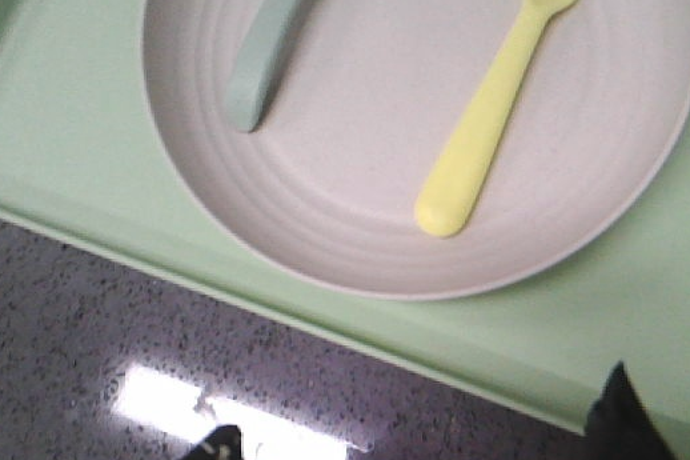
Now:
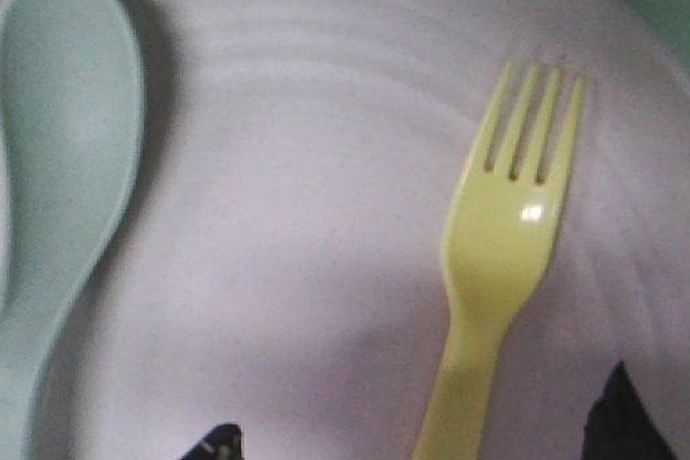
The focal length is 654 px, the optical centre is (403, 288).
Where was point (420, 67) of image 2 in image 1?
out of view
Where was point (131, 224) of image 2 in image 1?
out of view
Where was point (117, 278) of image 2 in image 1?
out of view
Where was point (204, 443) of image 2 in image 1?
on the gripper
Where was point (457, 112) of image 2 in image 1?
out of view
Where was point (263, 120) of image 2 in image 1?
out of view
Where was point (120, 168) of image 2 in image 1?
out of view
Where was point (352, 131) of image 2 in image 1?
out of view
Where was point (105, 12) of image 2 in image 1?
out of view
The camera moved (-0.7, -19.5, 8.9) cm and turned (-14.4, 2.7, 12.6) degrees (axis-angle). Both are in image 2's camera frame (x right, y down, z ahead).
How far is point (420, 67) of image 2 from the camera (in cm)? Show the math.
Match in image 1: out of view, so can't triangulate
Depth by eye ~ 15.8 cm
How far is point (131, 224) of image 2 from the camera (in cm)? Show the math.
Match in image 1: out of view, so can't triangulate
Depth by eye ~ 16.4 cm
